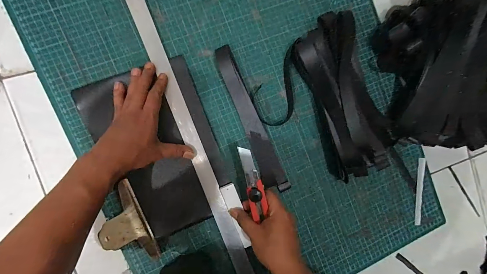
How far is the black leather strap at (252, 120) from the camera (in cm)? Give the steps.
Edge pixels: (216, 49), (281, 192)
Real span ~ 28.1 cm
Span in pixels = sqrt((281 - 216)**2 + (192 - 49)**2) = 157 px
Focal length ~ 230 px
Depth = focal length * real span / span in pixels = 230 * 28.1 / 157 = 41.2 cm
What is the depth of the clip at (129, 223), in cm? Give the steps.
Edge pixels: (120, 180), (156, 258)
Real span ~ 13.8 cm
Span in pixels = sqrt((156 - 120)**2 + (258 - 180)**2) = 86 px
Depth = focal length * real span / span in pixels = 230 * 13.8 / 86 = 36.9 cm
